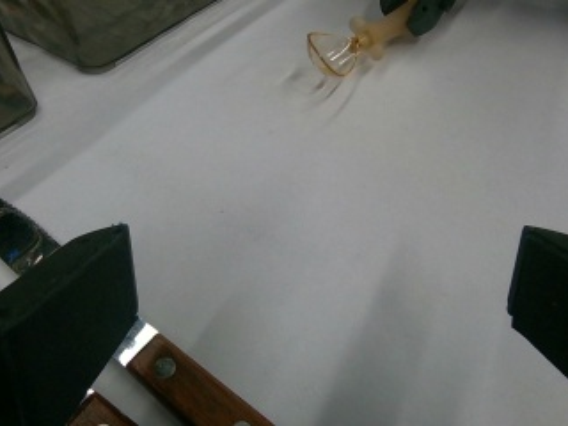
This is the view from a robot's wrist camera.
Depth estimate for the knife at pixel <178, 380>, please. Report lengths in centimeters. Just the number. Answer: 10.7
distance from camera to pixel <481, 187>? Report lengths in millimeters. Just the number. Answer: 178
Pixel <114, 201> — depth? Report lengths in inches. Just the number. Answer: 5.9
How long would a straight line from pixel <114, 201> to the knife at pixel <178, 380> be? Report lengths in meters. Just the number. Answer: 0.075
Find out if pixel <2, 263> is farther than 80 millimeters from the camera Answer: Yes
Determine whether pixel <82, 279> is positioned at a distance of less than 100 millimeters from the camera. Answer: Yes
